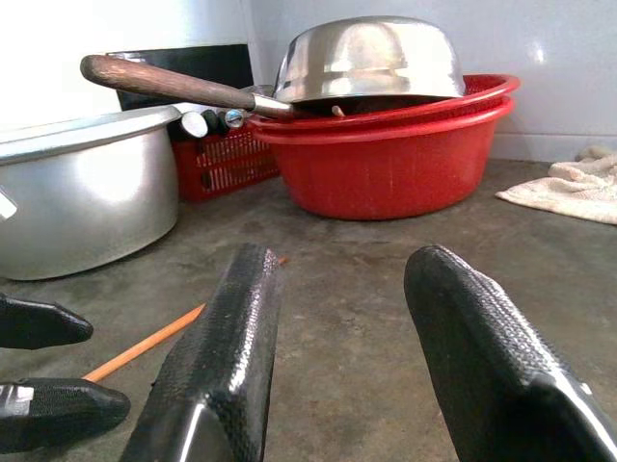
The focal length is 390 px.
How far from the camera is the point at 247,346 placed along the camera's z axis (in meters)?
0.062

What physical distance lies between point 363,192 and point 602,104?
0.293 m

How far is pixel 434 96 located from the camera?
328 mm

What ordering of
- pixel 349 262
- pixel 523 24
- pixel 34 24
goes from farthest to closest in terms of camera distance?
pixel 34 24 → pixel 523 24 → pixel 349 262

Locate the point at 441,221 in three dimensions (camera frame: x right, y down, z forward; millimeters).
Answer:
(122, -6, 360)

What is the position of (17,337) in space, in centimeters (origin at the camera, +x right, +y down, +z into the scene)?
(-16.1, 6.1, 21.7)

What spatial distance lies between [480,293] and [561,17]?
490mm

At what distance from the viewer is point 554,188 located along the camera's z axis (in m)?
0.389

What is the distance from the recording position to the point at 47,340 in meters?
0.228

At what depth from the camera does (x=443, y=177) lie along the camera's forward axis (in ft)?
1.160

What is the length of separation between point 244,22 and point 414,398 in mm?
786

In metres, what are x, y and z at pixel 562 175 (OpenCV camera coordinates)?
(0.264, -0.055, 0.406)

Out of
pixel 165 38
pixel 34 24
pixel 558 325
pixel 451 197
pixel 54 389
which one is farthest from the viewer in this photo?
pixel 165 38

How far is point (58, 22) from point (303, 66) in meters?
0.446

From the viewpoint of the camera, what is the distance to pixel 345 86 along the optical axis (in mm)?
346

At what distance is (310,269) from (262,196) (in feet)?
0.732

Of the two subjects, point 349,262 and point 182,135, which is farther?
point 182,135

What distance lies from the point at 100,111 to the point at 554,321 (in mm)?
683

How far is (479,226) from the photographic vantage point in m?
0.341

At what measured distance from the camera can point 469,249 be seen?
305 mm

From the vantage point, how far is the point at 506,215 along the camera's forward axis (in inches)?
13.96

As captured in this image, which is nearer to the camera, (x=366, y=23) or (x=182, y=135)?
(x=366, y=23)

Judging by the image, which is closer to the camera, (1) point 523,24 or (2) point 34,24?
(1) point 523,24
